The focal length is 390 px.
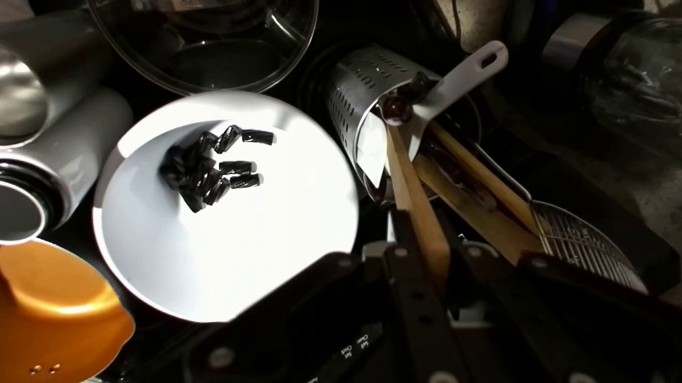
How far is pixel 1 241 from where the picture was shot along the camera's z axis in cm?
28.6

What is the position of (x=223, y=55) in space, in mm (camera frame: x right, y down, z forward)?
(-141, -159, 457)

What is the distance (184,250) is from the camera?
20.25 inches

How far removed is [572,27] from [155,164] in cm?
49.8

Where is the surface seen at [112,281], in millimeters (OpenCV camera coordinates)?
(-245, 95, 413)

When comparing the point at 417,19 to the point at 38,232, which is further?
the point at 417,19

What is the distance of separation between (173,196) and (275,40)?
23.6 cm

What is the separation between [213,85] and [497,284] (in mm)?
441

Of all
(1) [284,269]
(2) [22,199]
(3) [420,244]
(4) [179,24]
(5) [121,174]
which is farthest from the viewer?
(1) [284,269]

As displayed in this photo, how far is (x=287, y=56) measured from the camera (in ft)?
1.536

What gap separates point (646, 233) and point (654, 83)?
141 millimetres

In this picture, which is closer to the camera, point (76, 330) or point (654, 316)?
point (654, 316)

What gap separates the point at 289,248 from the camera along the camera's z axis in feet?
1.782

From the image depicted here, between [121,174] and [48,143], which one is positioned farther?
[121,174]

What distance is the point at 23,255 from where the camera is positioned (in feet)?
1.690

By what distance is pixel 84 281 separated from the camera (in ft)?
1.800

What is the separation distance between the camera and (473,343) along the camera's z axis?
3.54 inches

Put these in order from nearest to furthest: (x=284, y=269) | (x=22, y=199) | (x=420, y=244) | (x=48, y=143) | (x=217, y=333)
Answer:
1. (x=217, y=333)
2. (x=420, y=244)
3. (x=22, y=199)
4. (x=48, y=143)
5. (x=284, y=269)

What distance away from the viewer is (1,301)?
1.694ft

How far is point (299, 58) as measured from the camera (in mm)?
447

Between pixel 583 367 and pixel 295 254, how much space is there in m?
0.479

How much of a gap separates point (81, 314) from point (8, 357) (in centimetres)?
9.3

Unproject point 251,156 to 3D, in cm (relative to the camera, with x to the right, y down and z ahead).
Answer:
(-12.2, -4.7, 51.4)
